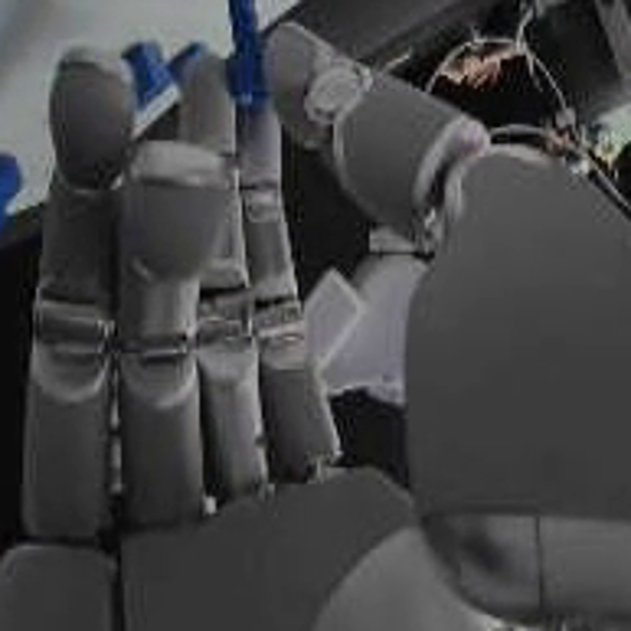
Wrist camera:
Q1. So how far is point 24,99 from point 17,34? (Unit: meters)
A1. 0.045 meters.

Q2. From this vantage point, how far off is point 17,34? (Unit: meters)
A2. 0.107 meters.

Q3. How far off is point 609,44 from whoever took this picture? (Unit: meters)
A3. 0.960 meters.

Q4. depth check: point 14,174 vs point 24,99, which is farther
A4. Point 14,174.

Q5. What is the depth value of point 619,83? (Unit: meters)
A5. 0.983 meters.

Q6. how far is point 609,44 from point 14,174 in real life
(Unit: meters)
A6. 1.364 meters.

